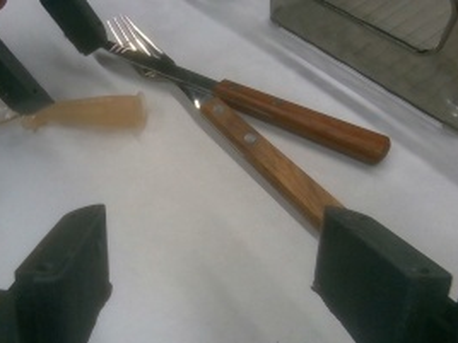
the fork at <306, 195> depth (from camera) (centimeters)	17.4
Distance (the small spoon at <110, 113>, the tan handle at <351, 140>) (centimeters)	13.2
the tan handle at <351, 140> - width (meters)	0.014
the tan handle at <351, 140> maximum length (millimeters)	97
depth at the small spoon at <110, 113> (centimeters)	21.8
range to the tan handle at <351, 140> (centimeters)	18.4
